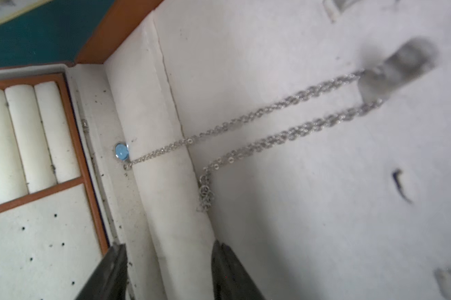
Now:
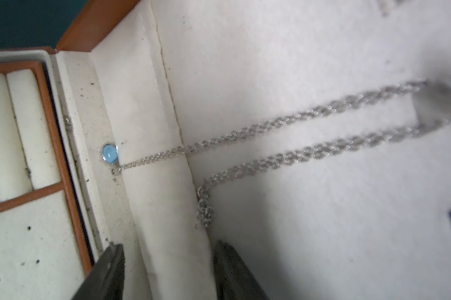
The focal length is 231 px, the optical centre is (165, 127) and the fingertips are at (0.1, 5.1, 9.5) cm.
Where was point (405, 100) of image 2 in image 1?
[352, 87]
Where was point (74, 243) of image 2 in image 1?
[93, 229]
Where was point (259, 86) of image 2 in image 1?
[243, 83]
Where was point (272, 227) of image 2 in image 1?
[260, 204]
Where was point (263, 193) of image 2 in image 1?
[251, 175]
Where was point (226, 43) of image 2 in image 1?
[216, 50]
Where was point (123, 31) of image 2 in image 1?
[130, 44]
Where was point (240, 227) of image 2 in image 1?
[235, 206]
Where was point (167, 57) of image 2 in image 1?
[168, 64]
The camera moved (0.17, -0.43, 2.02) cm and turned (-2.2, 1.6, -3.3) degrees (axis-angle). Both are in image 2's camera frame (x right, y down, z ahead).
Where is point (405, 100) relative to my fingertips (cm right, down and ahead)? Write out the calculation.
Match in image 1: (352, 87)
Lens distortion: small
Without the rotation = (352, 87) rotated by (2.2, -1.6, 3.3) degrees = (345, 89)
Parallax in x = 345 - 405 = -60 px
Pixels from centre = 345 - 165 = 180 px
Depth = (focal length · move right - pixels from centre · move ahead) / parallax = (231 · 0.17 - 180 · 2.02) / (-60) = (39.27 - 363.6) / (-60) = -324.33 / (-60) = 5.4 cm
Right of the camera = (x - centre x) · depth / focal length = (405 - 165) · 5.4 / 231 = 5.6 cm
Down from the camera = (y - centre y) · depth / focal length = (100 - 127) · 5.4 / 231 = -0.6 cm
From the fingertips = (right, down, depth) - fingertips = (5.6, -0.6, 5.4) - (0.1, 5.1, 9.5) = (5.5, -5.7, -4.1) cm
Is that point where the fingertips would close? no
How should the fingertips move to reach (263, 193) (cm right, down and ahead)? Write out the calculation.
Match in image 1: (251, 175)
Lens distortion: small
Without the rotation = (251, 175) rotated by (2.2, -1.6, 3.3) degrees = (241, 170)
Parallax in y = 170 - 193 = -23 px
Pixels from centre = 170 - 127 = 43 px
Depth = (focal length · move down - pixels from centre · move ahead) / parallax = (231 · (-0.43) - 43 · 2.02) / (-23) = (-99.33 - 86.86) / (-23) = -186.19 / (-23) = 8.1 cm
Right of the camera = (x - centre x) · depth / focal length = (263 - 165) · 8.1 / 231 = 3.4 cm
Down from the camera = (y - centre y) · depth / focal length = (193 - 127) · 8.1 / 231 = 2.3 cm
From the fingertips = (right, down, depth) - fingertips = (3.4, 2.3, 8.1) - (0.1, 5.1, 9.5) = (3.3, -2.8, -1.4) cm
Is that point where the fingertips would close? no
